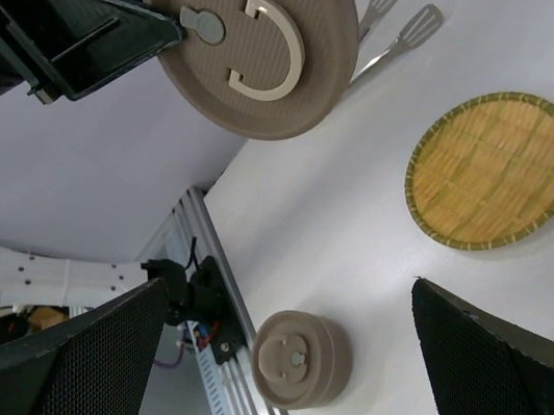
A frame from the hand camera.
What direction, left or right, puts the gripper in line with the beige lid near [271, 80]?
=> Left.
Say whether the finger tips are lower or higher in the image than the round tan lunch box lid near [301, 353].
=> The finger tips are higher in the image.
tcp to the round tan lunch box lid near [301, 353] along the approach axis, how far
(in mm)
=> It's 114 millimetres.
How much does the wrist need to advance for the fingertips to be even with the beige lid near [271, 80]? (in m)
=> The beige lid near [271, 80] is 0.132 metres ahead.
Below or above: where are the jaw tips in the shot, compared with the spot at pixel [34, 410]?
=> In the shot, the jaw tips are above the spot at pixel [34, 410].
